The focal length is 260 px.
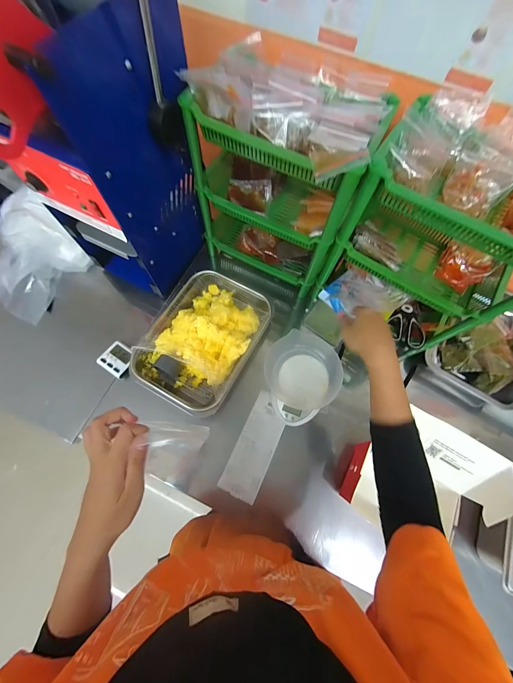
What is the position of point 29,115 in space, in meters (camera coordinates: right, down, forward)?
(-0.256, -0.255, 0.288)

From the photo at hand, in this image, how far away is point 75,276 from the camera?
677mm

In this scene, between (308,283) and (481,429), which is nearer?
(308,283)

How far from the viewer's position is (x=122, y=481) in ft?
0.886

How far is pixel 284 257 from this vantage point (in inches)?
26.28

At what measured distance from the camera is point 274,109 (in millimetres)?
368

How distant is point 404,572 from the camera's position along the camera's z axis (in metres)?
0.249

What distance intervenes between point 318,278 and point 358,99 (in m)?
0.306

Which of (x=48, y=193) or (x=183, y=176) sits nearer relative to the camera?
(x=48, y=193)

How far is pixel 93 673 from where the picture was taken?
0.660 ft

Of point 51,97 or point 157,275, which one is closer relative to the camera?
point 51,97

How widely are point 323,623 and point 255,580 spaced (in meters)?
0.119

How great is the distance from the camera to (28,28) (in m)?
0.254

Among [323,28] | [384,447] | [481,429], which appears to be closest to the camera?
[384,447]

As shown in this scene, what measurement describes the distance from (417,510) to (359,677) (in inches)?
7.86

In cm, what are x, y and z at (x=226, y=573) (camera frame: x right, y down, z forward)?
(-3.6, 28.4, 31.2)

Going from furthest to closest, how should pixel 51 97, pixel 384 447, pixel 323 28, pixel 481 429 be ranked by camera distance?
pixel 481 429 > pixel 323 28 > pixel 384 447 > pixel 51 97

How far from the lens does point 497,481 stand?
426 mm

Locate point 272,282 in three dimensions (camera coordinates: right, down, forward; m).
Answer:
(0.044, -0.165, 0.714)

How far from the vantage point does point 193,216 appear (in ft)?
1.964

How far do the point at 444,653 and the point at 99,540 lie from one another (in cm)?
30.7

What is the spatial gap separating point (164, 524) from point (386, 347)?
2.499ft

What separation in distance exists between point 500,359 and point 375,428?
437 millimetres
